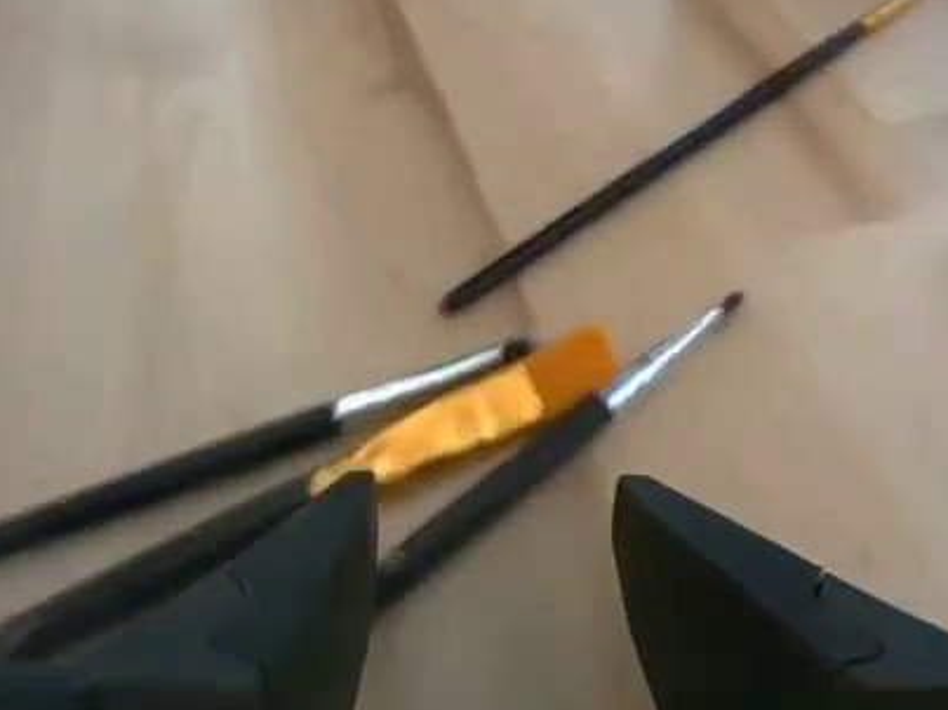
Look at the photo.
Sliding the orange-gold stretch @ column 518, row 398 toward the thin paintbrush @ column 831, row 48? Push it right or left, as the camera sees it?

right

Would turning the camera left reduce the error in centring the thin paintbrush?

no

